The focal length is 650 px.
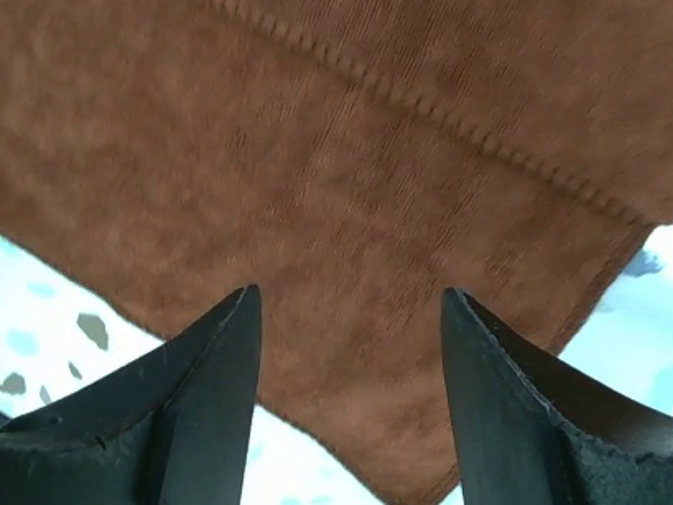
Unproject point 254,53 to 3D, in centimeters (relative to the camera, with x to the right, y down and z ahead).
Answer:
(-2.7, -6.5, 20.8)

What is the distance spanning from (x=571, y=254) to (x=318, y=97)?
93 mm

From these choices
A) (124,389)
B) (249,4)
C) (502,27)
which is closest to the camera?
(124,389)

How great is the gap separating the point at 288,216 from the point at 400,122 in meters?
0.05

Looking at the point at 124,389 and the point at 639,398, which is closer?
the point at 124,389

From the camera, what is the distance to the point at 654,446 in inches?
2.37

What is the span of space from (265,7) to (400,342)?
0.12m

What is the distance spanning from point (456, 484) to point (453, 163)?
0.12 m

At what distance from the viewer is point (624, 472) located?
0.159ft

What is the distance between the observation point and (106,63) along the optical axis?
0.753ft

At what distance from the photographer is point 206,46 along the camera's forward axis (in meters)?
0.21

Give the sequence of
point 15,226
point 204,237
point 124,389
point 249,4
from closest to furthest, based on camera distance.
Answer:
point 124,389, point 249,4, point 204,237, point 15,226

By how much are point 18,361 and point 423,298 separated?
0.677ft

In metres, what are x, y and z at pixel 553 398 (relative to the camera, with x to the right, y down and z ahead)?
(0.028, 0.019, 0.083)

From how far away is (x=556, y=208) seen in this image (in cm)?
19.3

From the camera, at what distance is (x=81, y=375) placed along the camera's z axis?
0.30 m

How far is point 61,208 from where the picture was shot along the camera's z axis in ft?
0.86

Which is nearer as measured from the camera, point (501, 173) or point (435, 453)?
point (501, 173)

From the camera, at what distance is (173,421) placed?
8.0cm

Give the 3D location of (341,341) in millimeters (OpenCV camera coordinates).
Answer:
(2, 32, 239)

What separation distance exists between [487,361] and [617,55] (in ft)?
0.37

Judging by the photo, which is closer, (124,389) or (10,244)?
(124,389)

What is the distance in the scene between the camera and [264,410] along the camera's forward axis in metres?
0.27
